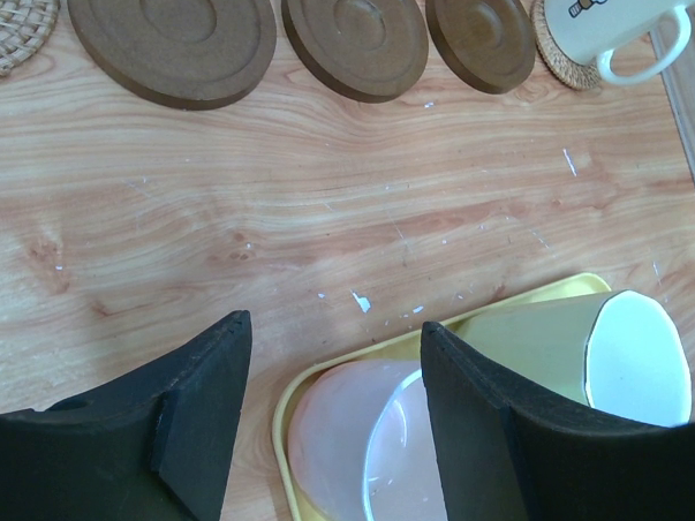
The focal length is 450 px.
**Out of reach or not: with a 10 centimeters straight-line reach from the fingertips, is the woven rattan disc at (5, 23) out of reach?**
Yes

**For the woven rattan disc at (5, 23), the stationary target, which direction must the ringed brown disc at (182, 47) be moved horizontally in the image?**
Left

**Would advancing the gripper 10 centimeters along its pointing direction carry the fingertips beyond the point level with the ringed brown disc at (182, 47)?**
No

